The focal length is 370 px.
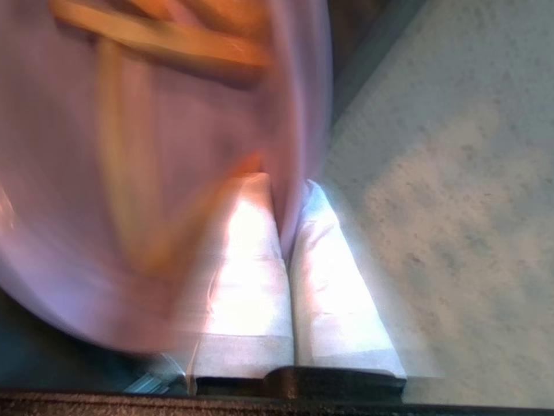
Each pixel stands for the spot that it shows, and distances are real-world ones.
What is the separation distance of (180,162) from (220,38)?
0.167 ft

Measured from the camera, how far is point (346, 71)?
148mm

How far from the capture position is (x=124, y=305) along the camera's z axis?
0.557ft

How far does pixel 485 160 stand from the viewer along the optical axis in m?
0.137

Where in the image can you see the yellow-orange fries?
(161, 43)

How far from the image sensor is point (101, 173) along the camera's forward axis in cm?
16.3

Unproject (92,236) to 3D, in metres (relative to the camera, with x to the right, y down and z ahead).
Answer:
(-0.090, 0.013, 0.172)

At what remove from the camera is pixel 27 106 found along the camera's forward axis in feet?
0.539

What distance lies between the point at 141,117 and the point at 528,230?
15.2 centimetres

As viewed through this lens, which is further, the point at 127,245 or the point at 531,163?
the point at 127,245

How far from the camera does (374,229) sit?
162mm

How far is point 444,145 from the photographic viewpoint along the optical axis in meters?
0.141

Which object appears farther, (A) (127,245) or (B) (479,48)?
(A) (127,245)

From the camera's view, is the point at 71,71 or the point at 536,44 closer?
the point at 536,44

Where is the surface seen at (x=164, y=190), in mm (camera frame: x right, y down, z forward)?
(-49, -8, 159)

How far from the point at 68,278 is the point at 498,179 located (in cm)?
18.7

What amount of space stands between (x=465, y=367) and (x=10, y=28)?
0.790ft

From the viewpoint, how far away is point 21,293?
0.545ft
